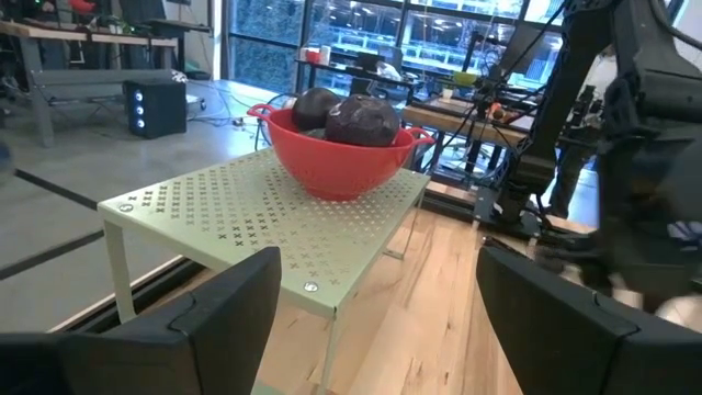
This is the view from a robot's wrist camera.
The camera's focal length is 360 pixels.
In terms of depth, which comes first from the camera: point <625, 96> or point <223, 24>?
Point <625, 96>
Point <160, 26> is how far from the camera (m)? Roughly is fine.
3.5 m
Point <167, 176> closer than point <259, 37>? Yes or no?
Yes
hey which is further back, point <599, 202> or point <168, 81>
Point <168, 81>
